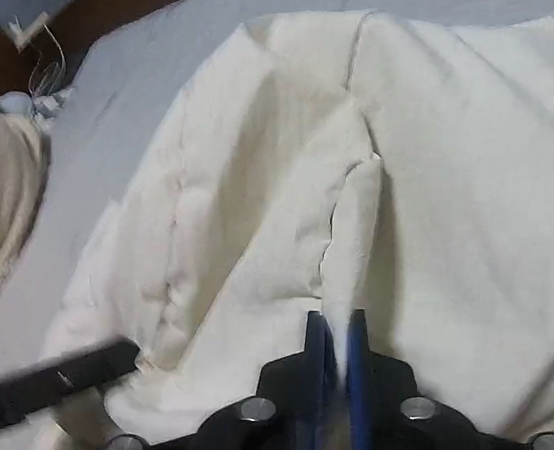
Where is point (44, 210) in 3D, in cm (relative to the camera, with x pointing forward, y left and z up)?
(70.2, 42.7, 2.5)

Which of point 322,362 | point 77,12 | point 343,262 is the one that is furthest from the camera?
point 77,12

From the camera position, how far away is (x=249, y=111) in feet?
0.54

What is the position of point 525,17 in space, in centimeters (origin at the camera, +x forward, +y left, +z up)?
(32.5, -23.2, 20.2)

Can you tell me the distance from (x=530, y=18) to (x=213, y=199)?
14.05 inches

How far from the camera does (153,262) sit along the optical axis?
183 millimetres

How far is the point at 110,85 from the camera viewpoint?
0.90 m

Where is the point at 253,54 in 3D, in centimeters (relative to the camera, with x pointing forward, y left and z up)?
(17.4, 1.2, 7.3)

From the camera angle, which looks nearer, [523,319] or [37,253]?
[523,319]

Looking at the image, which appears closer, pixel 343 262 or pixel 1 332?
pixel 343 262

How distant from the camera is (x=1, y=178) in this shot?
664mm

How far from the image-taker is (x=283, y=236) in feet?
0.49

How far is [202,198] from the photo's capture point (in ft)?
0.55

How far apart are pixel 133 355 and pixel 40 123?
1.13 m

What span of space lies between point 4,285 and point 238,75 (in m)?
0.67

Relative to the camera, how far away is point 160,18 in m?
1.00

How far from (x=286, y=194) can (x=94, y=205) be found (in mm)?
485

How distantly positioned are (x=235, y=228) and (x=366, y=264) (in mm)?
62

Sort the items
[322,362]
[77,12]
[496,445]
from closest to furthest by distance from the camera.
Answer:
[496,445] < [322,362] < [77,12]

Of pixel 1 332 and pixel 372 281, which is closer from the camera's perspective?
pixel 372 281

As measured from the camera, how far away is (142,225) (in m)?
0.19

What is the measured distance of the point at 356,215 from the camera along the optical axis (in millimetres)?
132

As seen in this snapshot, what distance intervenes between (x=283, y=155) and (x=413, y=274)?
0.07 meters
